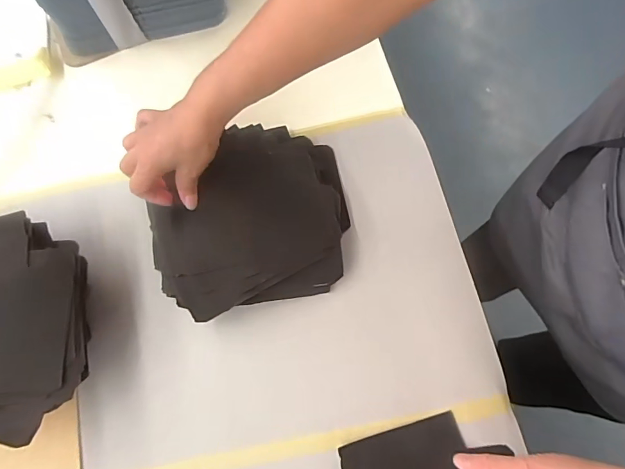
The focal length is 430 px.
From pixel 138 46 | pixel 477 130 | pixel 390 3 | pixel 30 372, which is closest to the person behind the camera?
pixel 390 3

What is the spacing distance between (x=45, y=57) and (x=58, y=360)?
0.402 m

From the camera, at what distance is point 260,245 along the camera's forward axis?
45.8 centimetres

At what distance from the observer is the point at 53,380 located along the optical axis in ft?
1.339

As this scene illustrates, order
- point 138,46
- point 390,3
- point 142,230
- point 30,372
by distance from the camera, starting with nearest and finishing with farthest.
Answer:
point 390,3 → point 30,372 → point 142,230 → point 138,46

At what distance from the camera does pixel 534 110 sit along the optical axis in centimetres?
133.0

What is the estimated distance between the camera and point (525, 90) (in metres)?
1.311

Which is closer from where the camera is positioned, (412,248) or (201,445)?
(201,445)

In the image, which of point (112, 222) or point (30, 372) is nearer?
point (30, 372)

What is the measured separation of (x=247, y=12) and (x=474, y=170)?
936 mm

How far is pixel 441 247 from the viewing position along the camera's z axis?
0.491 metres

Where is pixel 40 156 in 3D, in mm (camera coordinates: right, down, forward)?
(-349, -100, 541)

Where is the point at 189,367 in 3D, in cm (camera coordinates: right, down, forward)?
(-13.2, 14.4, 45.7)

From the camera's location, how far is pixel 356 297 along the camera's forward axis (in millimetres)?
484

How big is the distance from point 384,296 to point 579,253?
0.228m

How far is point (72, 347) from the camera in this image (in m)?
0.423

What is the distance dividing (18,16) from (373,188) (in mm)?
537

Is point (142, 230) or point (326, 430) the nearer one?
point (326, 430)

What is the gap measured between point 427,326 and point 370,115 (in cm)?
26.7

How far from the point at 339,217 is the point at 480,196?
0.941m

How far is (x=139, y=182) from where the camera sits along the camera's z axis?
0.430 meters

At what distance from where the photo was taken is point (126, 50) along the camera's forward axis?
1.932 feet

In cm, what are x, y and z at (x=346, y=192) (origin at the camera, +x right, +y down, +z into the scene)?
(4.2, -5.0, 51.6)
